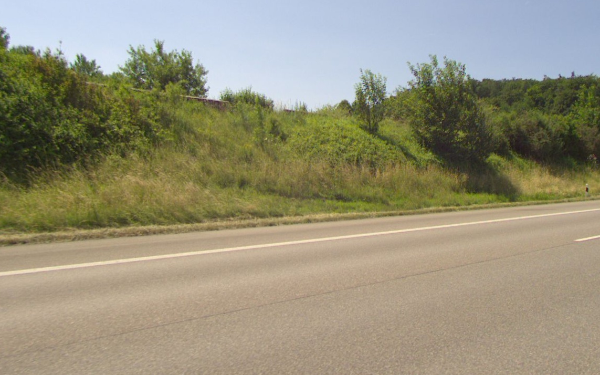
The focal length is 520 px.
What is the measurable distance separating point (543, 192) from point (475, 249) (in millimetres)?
24591

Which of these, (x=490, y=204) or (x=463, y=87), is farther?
(x=463, y=87)

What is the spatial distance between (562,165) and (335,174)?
2451 centimetres

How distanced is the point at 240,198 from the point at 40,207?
6.82m

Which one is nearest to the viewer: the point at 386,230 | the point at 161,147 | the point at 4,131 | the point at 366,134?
the point at 386,230

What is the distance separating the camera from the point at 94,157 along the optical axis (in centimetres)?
1731

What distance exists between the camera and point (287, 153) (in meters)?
23.5

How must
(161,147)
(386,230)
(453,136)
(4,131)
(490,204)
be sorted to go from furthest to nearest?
1. (453,136)
2. (490,204)
3. (161,147)
4. (4,131)
5. (386,230)

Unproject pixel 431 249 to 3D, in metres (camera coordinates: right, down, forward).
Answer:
(2.56, 1.16, 10.14)

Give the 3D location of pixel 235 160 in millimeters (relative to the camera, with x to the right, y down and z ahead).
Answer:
(-2550, -1025, 20864)

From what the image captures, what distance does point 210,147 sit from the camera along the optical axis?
69.1ft

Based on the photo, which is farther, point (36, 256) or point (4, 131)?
point (4, 131)

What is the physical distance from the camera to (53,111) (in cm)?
1722

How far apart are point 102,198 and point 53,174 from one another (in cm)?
225

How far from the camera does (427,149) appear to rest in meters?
30.9

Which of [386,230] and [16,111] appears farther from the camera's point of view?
[16,111]

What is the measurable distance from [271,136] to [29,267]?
56.4 ft

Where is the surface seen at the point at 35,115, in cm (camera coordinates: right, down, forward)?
(-840, -219, 1654)

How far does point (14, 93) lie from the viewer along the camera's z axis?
16.6 metres

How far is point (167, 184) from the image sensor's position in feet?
57.1

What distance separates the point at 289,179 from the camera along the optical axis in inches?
857

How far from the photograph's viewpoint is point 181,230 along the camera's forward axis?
13.5 metres

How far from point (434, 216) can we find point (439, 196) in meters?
7.76
